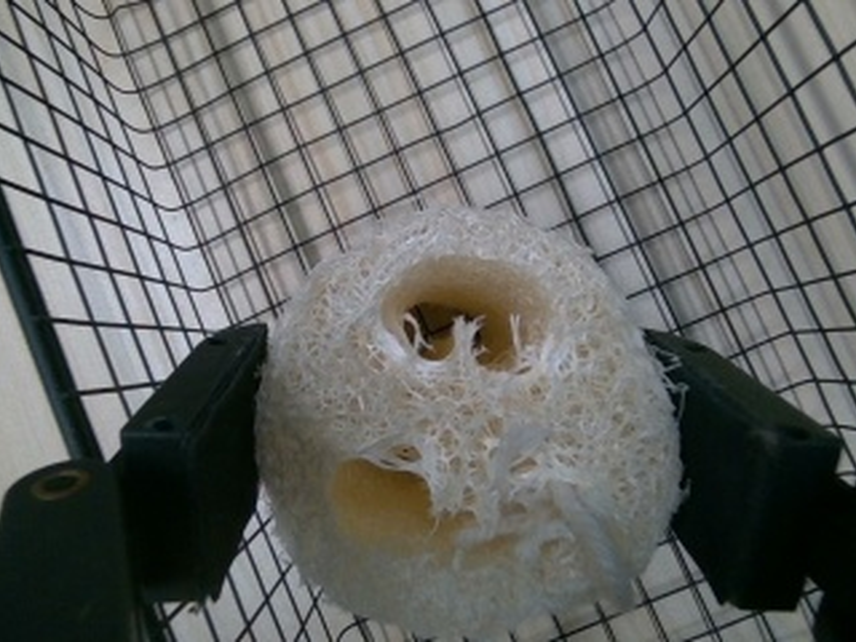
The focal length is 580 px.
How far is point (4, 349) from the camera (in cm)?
17.9
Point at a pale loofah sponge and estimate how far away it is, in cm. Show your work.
Pixel: (466, 432)
Edges: (259, 467), (661, 375)
Span in pixels = sqrt((661 - 259)**2 + (467 - 375)**2) = 412 px
True span ~ 5.7 cm
Depth = focal length * true span / span in pixels = 580 * 5.7 / 412 = 8.0 cm
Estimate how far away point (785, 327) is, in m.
0.159
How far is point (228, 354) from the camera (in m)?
0.085
